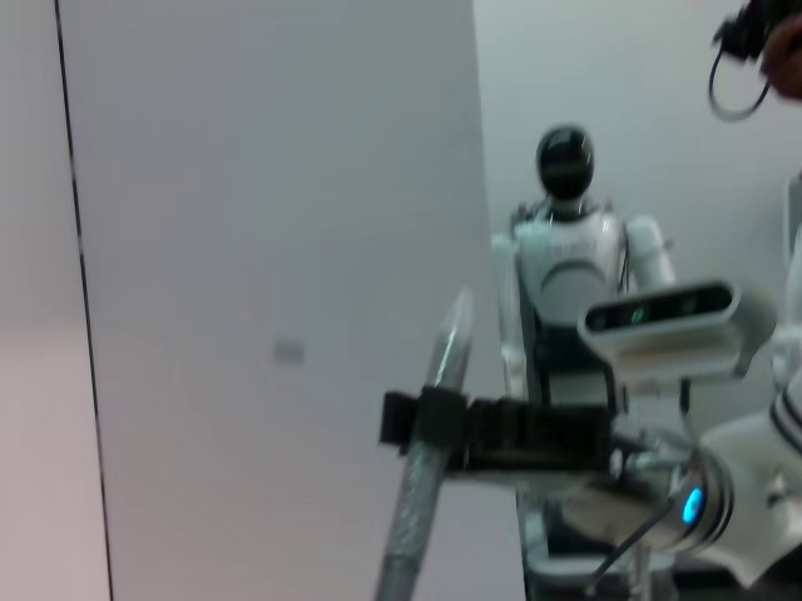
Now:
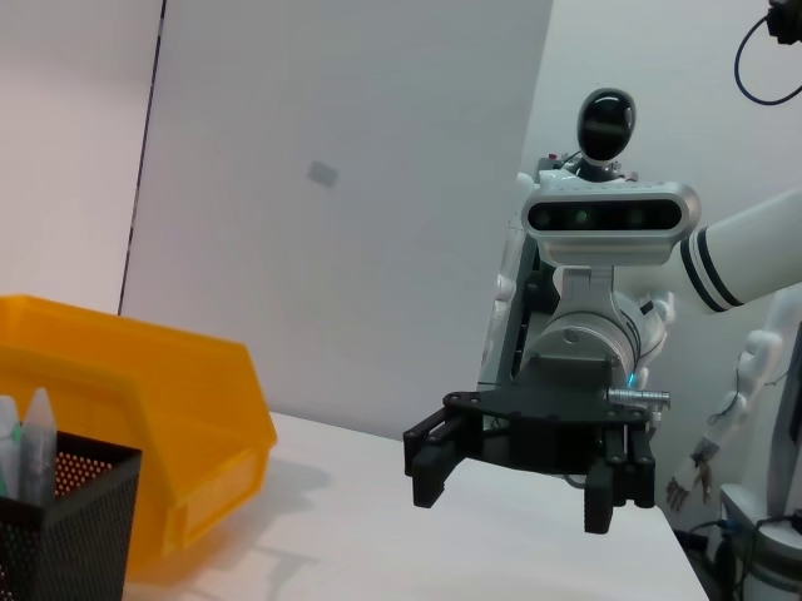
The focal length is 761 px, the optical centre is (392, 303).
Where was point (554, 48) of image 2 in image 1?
[491, 104]
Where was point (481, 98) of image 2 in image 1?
[432, 217]
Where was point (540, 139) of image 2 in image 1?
[505, 193]
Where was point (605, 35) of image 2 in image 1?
[536, 78]
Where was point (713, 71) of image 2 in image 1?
[652, 80]
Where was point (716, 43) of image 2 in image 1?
[645, 53]
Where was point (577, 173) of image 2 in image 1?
[551, 219]
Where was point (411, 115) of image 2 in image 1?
[365, 256]
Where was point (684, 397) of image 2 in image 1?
[731, 404]
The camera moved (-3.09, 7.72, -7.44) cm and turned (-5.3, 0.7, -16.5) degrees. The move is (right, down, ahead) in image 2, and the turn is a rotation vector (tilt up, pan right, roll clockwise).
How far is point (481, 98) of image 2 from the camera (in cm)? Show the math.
Match in image 1: (432, 217)
Lens distortion: small
Corrected for the turn = (432, 217) rotated by (5.3, -0.7, 16.5) degrees = (457, 160)
Parallax in y = 160 − 98 = 62 px
Pixels from centre = 160 − 303 = -143 px
Depth = (focal length × move down − pixels from centre × move ahead) / parallax = (761 × 7.72 − (-143) × (-7.44)) / 62 = (5874.92 − 1063.92) / 62 = 4811 / 62 = 77.6 cm
